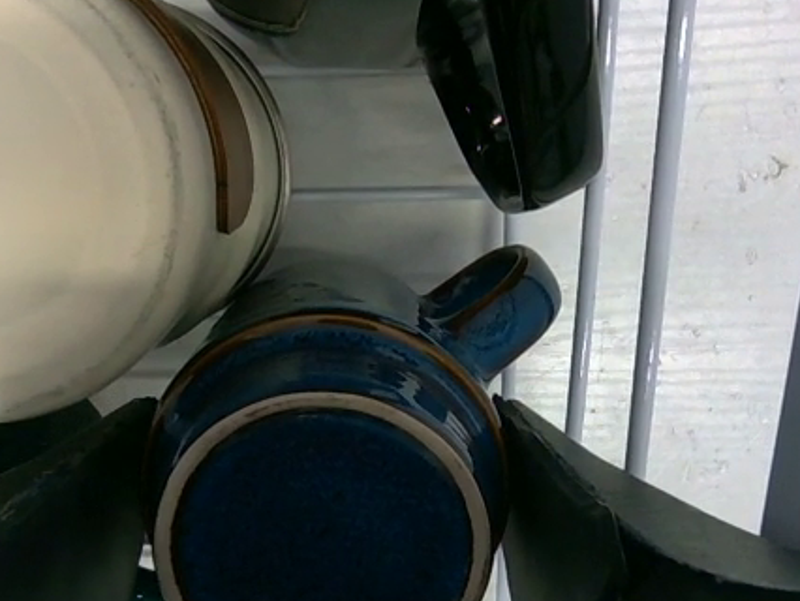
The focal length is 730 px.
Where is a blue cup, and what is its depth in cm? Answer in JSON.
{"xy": [329, 457], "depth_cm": 10.2}
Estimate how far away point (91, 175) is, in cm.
8.9
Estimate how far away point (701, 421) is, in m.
0.205
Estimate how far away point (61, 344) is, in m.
0.095
